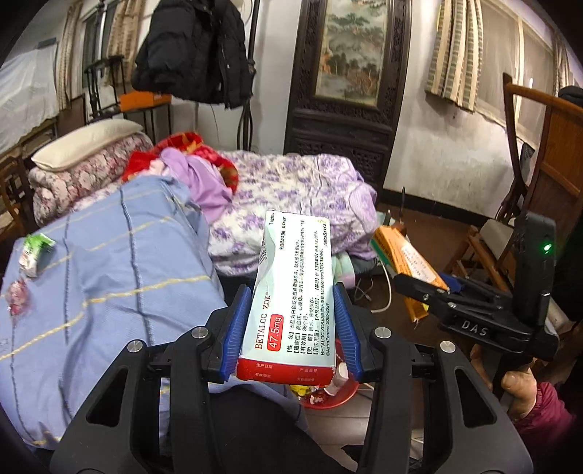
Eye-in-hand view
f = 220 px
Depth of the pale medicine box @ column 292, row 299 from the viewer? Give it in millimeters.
approx. 108 millimeters
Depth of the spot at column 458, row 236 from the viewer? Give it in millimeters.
approx. 1347 millimeters
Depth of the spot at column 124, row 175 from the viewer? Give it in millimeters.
approx. 839 millimeters
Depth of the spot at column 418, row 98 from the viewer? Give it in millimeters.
approx. 1080 millimeters
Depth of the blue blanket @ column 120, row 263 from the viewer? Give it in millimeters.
approx. 262 millimeters
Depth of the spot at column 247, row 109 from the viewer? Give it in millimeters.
approx. 1099 millimeters
